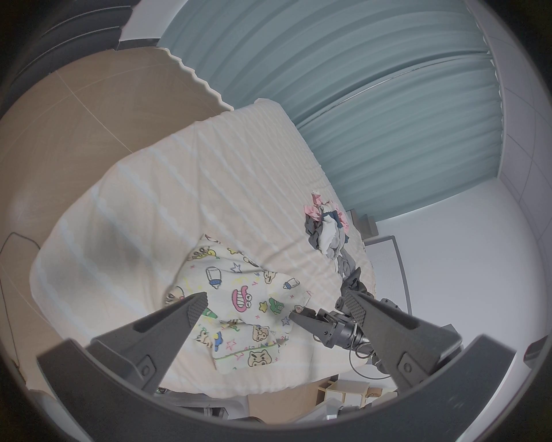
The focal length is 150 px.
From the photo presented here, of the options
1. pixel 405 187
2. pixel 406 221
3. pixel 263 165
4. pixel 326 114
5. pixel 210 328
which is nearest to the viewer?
pixel 210 328

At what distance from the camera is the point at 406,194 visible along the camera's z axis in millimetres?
1499

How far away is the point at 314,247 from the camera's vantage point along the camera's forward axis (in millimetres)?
660

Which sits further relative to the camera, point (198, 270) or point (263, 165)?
point (263, 165)

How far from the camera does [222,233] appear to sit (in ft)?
1.057

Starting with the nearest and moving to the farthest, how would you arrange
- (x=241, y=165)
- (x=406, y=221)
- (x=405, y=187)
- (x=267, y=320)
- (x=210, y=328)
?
(x=210, y=328) → (x=267, y=320) → (x=241, y=165) → (x=405, y=187) → (x=406, y=221)

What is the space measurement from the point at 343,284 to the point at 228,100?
178.1 centimetres

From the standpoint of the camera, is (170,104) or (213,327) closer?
(213,327)

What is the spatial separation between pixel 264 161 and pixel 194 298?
0.561 meters

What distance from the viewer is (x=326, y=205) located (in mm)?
795

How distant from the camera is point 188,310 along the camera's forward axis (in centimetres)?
7.1

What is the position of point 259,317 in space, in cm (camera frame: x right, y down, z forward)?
(-3.2, 18.6, 25.7)

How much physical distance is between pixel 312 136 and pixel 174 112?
1.161 meters

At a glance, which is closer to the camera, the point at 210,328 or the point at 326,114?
the point at 210,328

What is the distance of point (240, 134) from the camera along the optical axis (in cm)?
49.3

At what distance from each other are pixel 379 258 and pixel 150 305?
2.112 meters

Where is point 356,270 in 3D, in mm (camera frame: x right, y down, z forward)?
(523, 320, 868)

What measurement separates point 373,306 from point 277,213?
0.458 metres

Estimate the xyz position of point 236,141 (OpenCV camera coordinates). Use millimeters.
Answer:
(-133, -270, 463)

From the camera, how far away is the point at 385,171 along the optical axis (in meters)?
1.353

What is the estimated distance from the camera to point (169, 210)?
243 mm

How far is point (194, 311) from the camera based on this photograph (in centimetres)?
7.8

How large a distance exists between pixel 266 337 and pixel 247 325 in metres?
0.066
